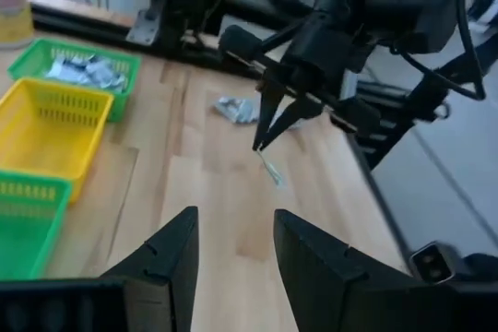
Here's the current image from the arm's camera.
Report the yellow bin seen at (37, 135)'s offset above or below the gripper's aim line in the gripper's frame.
Down 3.4 cm.
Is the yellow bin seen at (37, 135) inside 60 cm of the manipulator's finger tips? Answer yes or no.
Yes.
